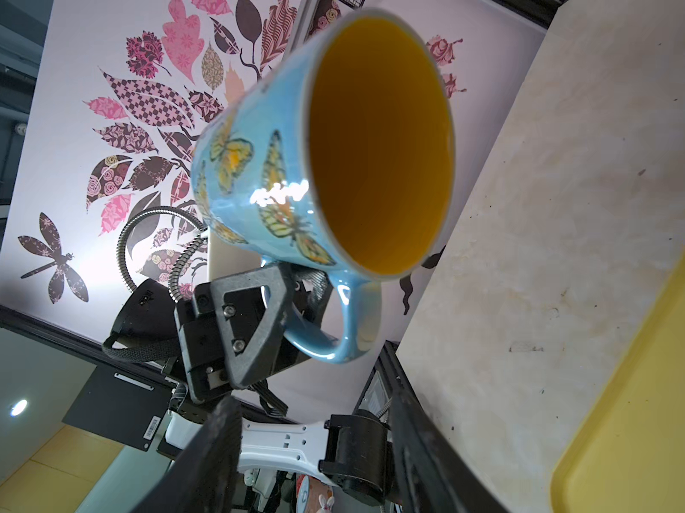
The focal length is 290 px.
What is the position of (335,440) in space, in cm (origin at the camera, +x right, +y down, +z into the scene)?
(-1.2, 23.4, 40.3)

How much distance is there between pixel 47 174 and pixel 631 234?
0.99 meters

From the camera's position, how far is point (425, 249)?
0.12 meters

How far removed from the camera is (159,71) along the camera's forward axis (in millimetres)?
563

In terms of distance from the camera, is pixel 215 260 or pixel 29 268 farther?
pixel 29 268

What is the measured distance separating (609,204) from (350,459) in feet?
1.31

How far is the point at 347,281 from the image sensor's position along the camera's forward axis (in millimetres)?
111

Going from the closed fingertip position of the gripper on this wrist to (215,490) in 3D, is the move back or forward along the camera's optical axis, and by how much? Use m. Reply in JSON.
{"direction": "back", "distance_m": 0.022}

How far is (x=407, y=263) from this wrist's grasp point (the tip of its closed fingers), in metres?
0.06

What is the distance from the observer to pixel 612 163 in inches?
13.71

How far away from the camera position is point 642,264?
287 millimetres

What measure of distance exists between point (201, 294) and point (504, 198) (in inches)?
19.38

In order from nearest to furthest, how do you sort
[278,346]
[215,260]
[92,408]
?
1. [278,346]
2. [215,260]
3. [92,408]

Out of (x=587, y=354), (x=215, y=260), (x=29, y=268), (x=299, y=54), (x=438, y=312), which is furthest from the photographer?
(x=29, y=268)

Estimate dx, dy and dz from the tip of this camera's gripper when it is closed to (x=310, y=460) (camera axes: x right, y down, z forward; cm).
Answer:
(-3.5, 21.4, 30.5)

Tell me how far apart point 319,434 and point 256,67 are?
2.143 ft

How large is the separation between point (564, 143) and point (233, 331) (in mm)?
486

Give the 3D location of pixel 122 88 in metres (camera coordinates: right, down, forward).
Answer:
(-0.476, -0.340, 0.561)

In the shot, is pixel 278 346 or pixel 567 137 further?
pixel 567 137

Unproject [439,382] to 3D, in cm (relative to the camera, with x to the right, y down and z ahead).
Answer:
(15.3, 18.9, 48.9)

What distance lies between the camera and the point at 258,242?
11.7cm

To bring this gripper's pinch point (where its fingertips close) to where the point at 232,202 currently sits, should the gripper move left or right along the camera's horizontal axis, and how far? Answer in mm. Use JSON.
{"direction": "left", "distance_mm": 34}

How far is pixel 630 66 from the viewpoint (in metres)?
0.37

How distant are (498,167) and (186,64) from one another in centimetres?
65.7

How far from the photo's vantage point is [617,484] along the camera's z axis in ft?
0.82

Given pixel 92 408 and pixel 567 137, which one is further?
pixel 92 408

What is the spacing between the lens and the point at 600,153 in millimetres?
366
